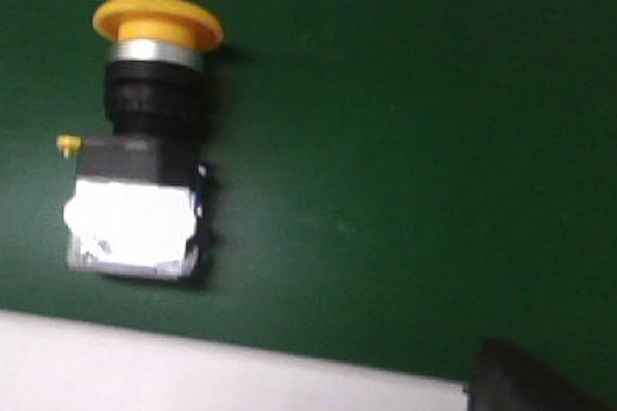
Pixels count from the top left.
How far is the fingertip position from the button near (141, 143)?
about 4.2 inches
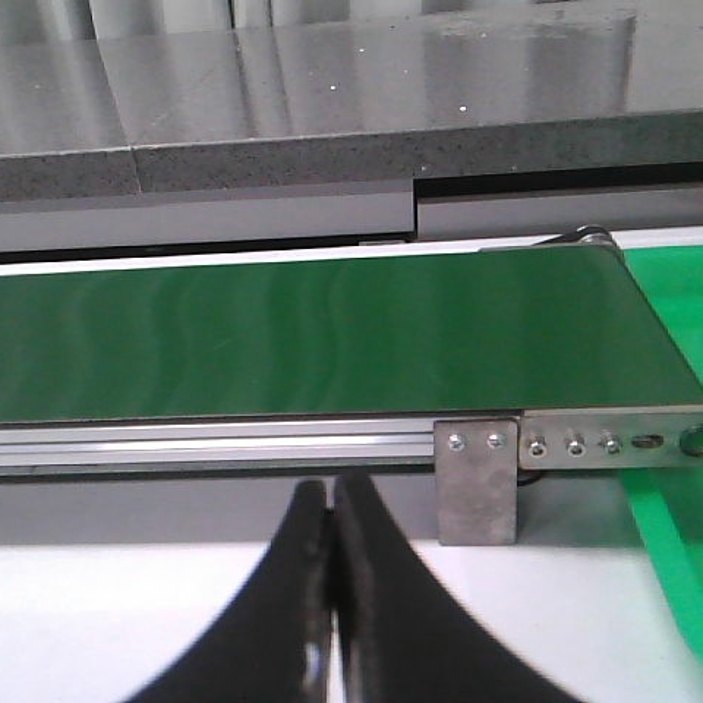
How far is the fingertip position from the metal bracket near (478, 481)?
about 7.5 inches
